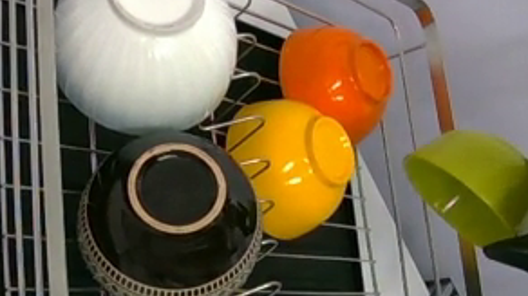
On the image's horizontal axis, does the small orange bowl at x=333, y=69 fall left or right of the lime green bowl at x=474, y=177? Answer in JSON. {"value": "left"}
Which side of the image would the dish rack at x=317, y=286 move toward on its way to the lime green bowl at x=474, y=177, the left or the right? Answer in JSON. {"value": "right"}
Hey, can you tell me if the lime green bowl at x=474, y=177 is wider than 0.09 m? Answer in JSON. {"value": false}
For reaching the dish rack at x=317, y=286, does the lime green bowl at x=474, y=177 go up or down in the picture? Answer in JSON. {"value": "down"}
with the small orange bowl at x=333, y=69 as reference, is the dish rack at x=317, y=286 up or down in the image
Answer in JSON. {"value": "down"}
